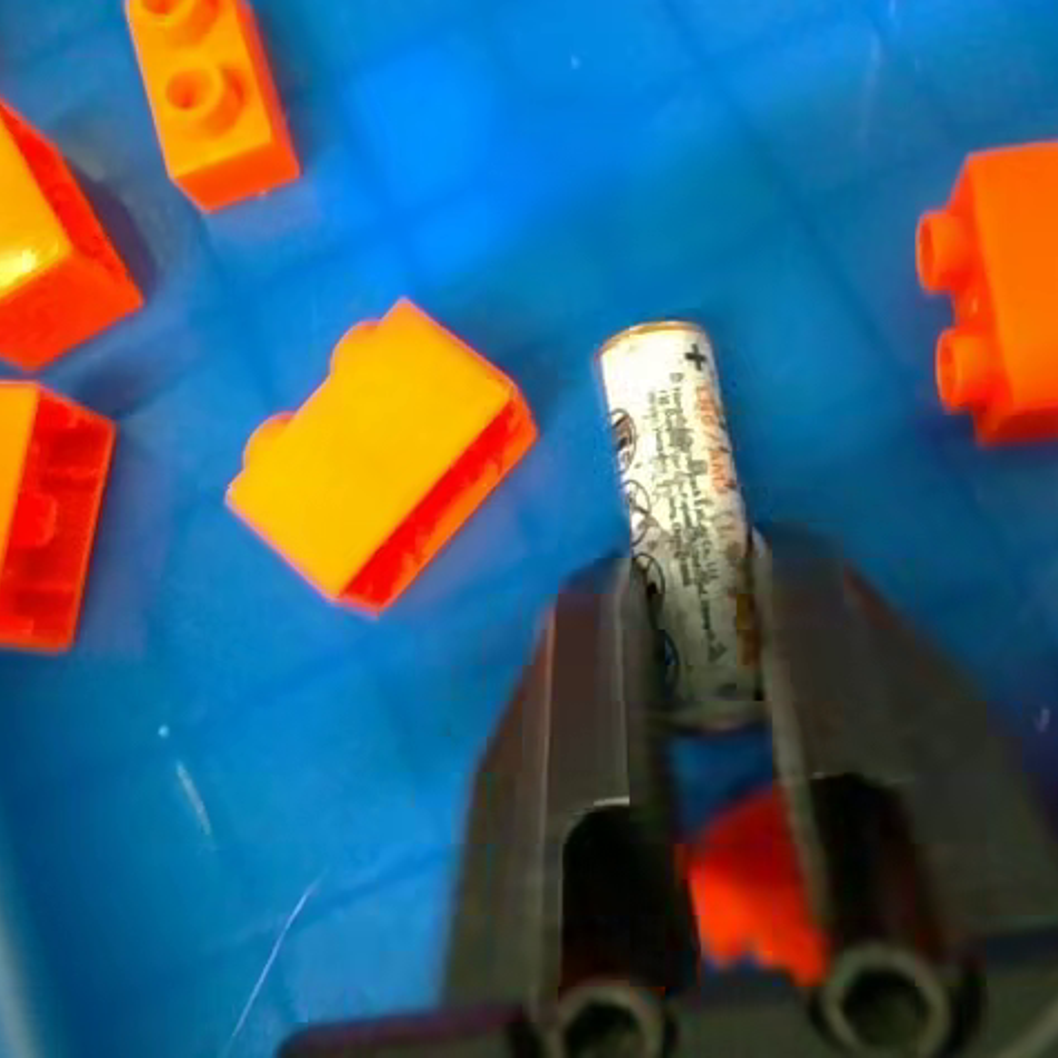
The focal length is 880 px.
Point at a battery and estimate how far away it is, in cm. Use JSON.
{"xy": [690, 534], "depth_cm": 9.7}
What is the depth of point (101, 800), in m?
0.113
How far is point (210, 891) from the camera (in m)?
0.110
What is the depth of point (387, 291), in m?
0.123
